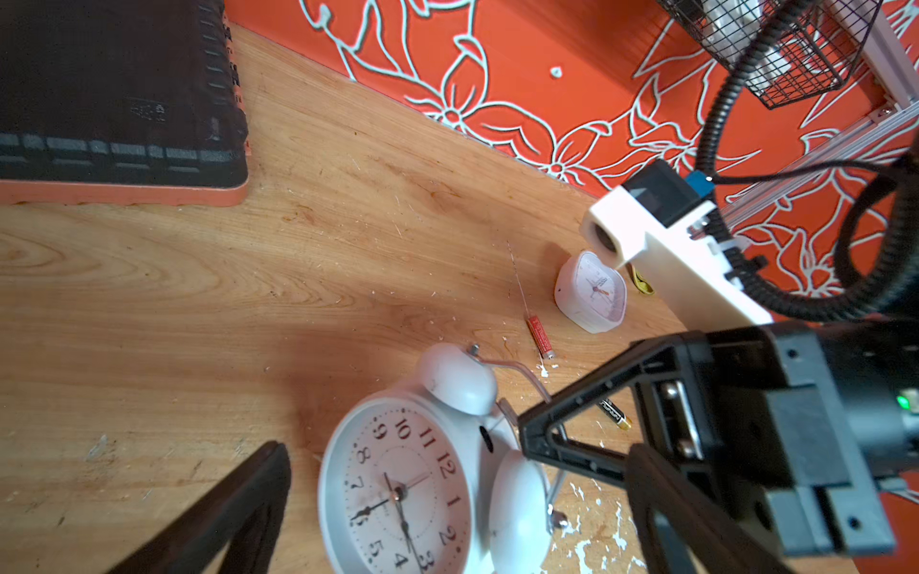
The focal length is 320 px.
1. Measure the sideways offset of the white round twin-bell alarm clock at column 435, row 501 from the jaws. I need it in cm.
left: 1.4 cm
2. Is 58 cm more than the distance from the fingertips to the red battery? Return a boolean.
true
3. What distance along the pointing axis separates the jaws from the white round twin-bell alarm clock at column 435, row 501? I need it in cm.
around 3.0 cm
